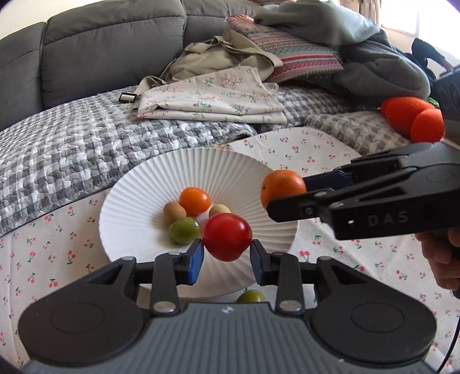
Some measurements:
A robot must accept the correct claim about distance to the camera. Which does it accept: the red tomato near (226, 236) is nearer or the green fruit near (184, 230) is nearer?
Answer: the red tomato is nearer
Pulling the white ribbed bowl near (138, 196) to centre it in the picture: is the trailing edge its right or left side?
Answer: left
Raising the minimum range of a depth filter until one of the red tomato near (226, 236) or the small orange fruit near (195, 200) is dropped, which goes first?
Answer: the red tomato
